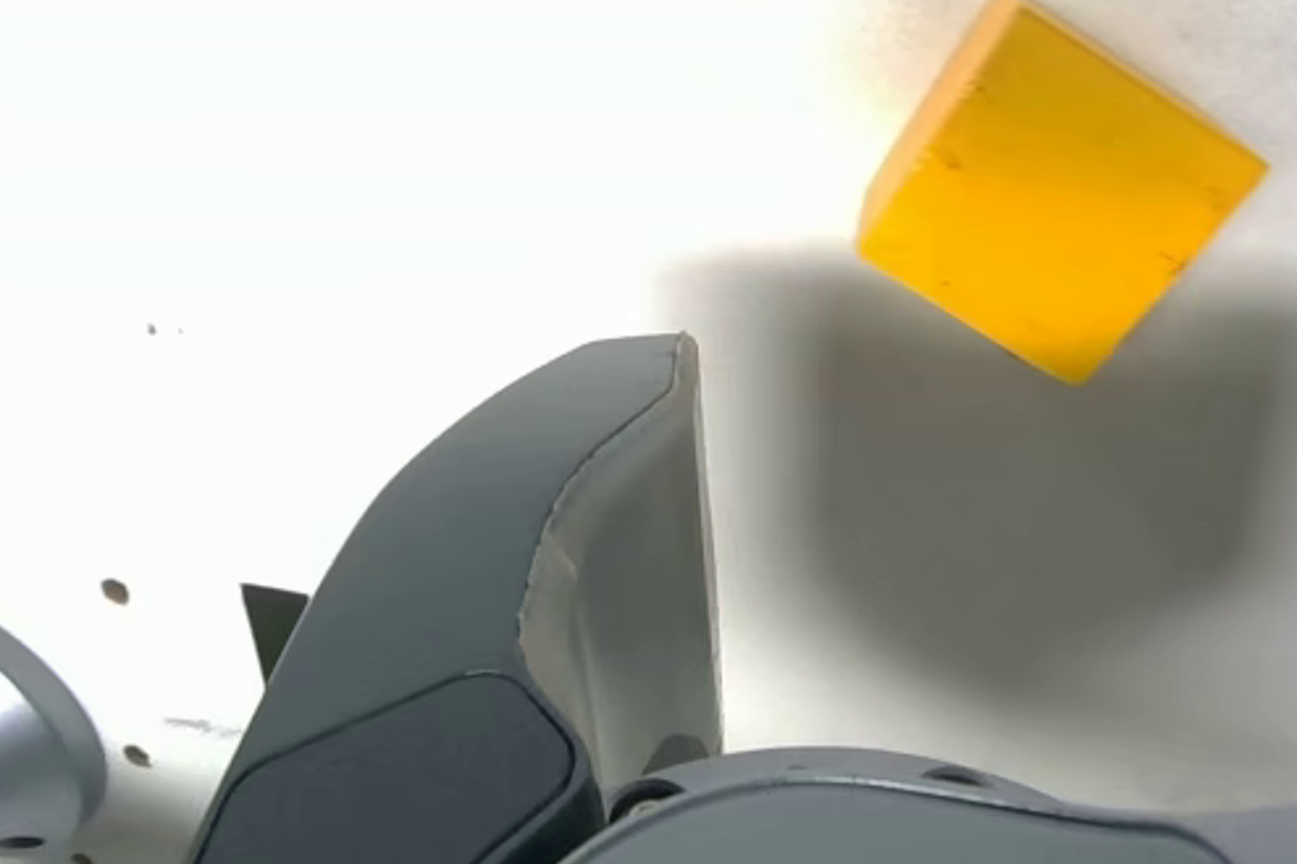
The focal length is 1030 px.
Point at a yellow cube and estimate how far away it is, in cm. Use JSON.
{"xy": [1059, 182], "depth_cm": 14.2}
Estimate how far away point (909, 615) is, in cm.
23.0
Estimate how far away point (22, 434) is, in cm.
26.1
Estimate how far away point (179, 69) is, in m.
0.20
